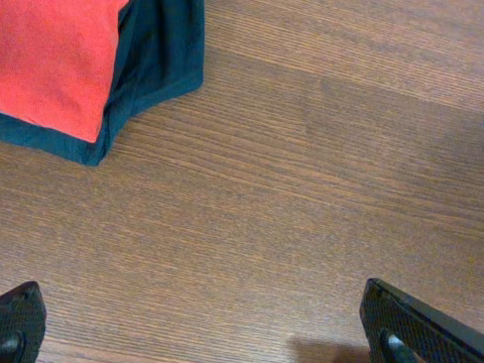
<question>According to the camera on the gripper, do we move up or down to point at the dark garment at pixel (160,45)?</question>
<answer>Up, toward the dark garment at pixel (160,45).</answer>
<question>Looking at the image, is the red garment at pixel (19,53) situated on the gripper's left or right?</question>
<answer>From what I can see, left.</answer>
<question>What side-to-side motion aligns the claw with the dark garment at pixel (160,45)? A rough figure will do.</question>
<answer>Roughly 0.03 m left.</answer>
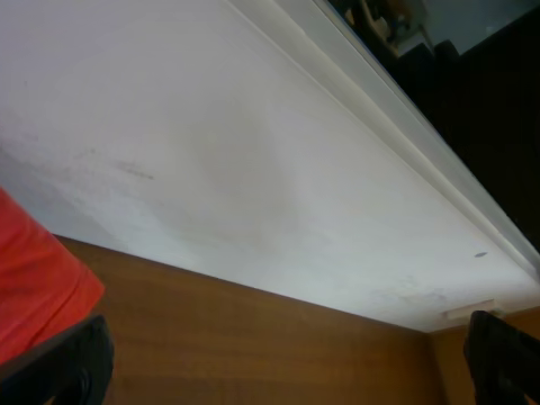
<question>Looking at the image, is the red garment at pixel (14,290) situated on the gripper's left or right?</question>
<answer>From what I can see, left.</answer>
